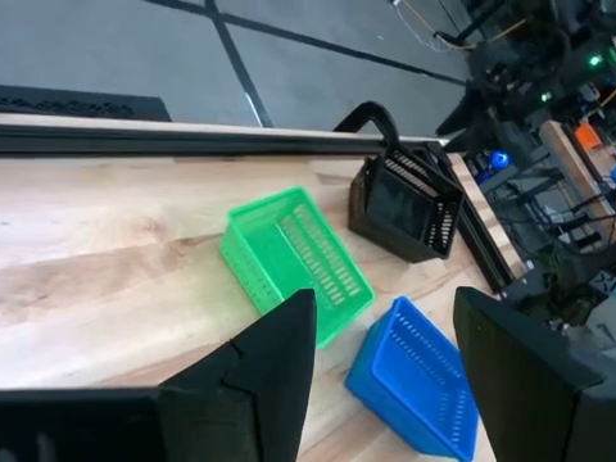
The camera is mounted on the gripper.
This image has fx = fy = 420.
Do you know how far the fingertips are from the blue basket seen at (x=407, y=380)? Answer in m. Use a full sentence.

The Euclidean distance from the gripper fingertips to the blue basket seen at (x=407, y=380) is 0.420 m.

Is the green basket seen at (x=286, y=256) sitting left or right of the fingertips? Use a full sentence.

In the photo, the green basket seen at (x=286, y=256) is found to the left of the gripper.

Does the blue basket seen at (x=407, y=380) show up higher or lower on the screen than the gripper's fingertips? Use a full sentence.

In the photo, the blue basket seen at (x=407, y=380) appears lower than the gripper's fingertips.

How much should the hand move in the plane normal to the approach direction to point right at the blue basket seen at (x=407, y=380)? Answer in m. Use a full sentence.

In the gripper's own frame, pointing the fingers straight at the blue basket seen at (x=407, y=380) calls for a shift of 0.061 m right and 0.276 m down.

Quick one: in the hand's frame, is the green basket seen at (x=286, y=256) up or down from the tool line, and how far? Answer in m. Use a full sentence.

The TCP, moving up or down in the gripper's own frame to center on the green basket seen at (x=286, y=256), needs to go 0.131 m down.

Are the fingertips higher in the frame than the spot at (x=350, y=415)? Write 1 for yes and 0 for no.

1.

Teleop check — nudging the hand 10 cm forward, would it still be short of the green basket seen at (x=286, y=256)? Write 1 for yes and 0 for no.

1

